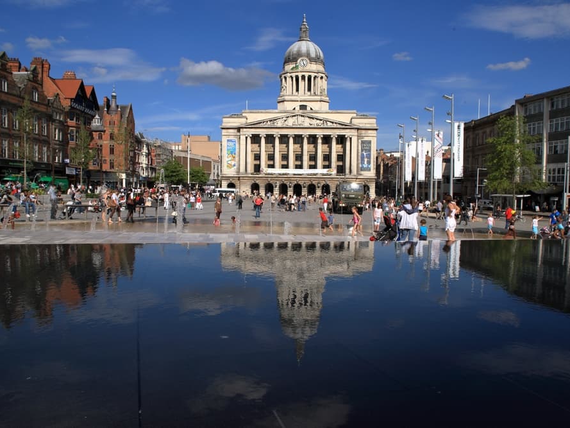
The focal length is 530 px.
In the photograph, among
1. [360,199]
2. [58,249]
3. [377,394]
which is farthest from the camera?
[360,199]

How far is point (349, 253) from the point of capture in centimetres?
1618

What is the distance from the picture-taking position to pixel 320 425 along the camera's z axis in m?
4.46

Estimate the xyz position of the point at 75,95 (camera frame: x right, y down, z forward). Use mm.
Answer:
(-27869, -15677, 69996)

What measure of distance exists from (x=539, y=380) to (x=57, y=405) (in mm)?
4770

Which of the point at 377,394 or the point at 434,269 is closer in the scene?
the point at 377,394

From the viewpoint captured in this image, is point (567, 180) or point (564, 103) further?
point (564, 103)

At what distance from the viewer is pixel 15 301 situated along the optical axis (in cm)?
878

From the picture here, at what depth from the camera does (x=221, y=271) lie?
474 inches

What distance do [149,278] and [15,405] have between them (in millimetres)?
6447

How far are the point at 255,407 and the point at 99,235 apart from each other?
56.2 ft

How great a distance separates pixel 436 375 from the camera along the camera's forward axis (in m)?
5.60

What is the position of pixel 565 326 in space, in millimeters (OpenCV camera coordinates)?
(4095, 1646, 7763)

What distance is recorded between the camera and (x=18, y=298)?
29.4 feet

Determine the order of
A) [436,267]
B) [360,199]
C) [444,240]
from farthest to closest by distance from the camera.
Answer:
[360,199] → [444,240] → [436,267]

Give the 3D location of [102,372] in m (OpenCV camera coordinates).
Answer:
(-1.91, 1.67, 5.54)

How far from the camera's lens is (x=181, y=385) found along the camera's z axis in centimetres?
522

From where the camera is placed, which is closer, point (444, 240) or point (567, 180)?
point (444, 240)

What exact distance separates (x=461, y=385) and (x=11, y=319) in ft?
20.2

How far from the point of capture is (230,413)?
15.3ft

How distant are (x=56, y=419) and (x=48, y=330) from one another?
289 cm

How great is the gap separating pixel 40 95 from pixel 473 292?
6142 cm

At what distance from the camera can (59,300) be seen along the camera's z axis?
883cm
